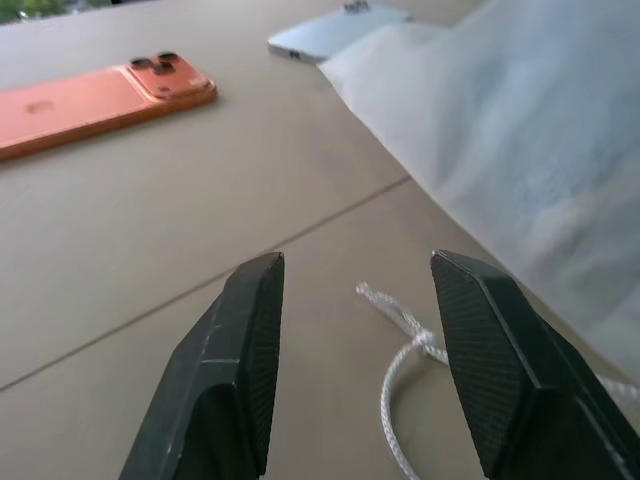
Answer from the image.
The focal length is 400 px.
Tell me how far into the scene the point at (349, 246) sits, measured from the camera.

Approx. 20.0 centimeters

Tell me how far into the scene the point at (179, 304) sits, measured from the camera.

Approx. 17.6 centimeters

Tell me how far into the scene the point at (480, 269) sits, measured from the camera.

Approx. 8.1 centimeters

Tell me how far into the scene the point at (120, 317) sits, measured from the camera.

Approx. 16.9 centimeters

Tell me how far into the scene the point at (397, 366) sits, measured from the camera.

Approx. 14.7 centimeters

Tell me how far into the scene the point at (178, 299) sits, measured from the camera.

Approx. 17.7 centimeters

